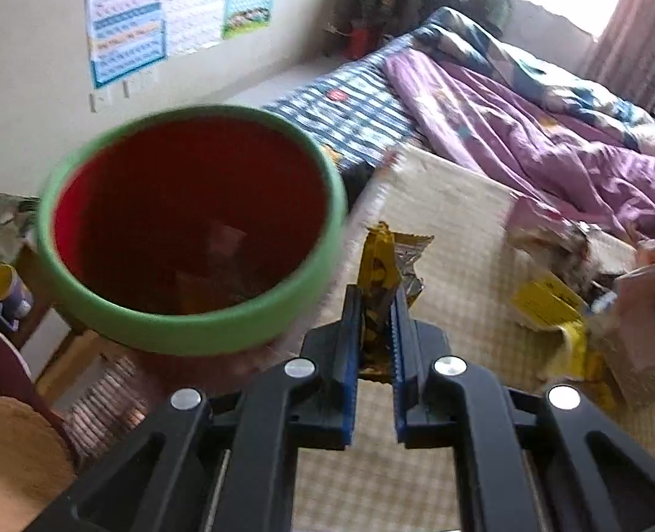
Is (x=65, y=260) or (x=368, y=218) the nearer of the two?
(x=65, y=260)

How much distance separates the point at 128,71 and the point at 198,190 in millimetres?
1357

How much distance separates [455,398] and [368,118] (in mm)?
1160

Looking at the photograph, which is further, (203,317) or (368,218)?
(368,218)

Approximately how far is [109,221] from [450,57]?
64.59 inches

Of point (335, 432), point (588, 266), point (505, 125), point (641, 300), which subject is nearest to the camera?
point (335, 432)

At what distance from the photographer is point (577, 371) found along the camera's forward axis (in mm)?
226

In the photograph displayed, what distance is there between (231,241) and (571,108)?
1.60m

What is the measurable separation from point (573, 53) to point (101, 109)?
3.05 metres

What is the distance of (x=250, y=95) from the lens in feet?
6.62

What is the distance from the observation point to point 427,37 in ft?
4.77

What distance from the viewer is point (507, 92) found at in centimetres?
132.9

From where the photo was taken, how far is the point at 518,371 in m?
0.27

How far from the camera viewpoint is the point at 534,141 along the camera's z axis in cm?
114.6

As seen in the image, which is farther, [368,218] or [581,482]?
[368,218]

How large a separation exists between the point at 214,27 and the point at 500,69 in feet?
4.71

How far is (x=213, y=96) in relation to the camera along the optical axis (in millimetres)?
1860

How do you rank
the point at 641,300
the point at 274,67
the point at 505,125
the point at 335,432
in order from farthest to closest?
1. the point at 274,67
2. the point at 505,125
3. the point at 641,300
4. the point at 335,432

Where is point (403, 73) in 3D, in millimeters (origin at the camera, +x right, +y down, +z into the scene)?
(292, -764, 1319)

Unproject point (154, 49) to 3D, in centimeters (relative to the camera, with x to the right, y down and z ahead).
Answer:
(-80.8, -90.2, 131.1)

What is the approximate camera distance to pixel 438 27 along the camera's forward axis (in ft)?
4.77

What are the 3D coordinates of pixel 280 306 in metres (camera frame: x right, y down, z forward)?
(-0.029, 0.025, 0.223)

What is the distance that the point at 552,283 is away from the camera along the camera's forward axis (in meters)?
0.28
